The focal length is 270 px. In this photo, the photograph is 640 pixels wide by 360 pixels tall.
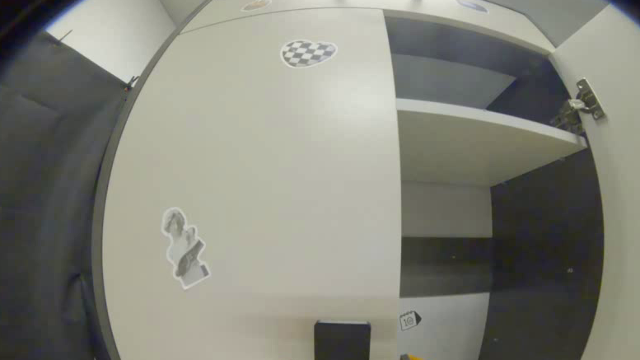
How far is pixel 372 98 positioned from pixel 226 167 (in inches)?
5.01

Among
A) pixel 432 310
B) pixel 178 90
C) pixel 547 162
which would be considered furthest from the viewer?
pixel 432 310

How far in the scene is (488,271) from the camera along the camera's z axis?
1.308 feet

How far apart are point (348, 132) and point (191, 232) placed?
0.142 m

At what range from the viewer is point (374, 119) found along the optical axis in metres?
0.193

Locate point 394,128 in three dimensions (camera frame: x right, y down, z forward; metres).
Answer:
(0.055, -0.045, 0.189)

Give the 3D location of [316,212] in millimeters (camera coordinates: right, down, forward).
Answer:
(-2, 24, 172)

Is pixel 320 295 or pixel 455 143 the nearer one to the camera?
pixel 320 295

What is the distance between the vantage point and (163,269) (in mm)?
169

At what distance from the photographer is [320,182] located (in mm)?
179

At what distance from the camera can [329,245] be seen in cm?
16.4

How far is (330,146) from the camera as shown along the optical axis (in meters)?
0.187

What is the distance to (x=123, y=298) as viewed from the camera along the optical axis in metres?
0.165

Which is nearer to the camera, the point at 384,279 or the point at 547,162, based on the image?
the point at 384,279

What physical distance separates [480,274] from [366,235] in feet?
1.294

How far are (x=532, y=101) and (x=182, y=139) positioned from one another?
0.466 meters

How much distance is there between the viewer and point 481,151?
0.295m

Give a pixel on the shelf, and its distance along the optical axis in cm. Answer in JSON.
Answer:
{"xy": [476, 140], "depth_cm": 27.0}
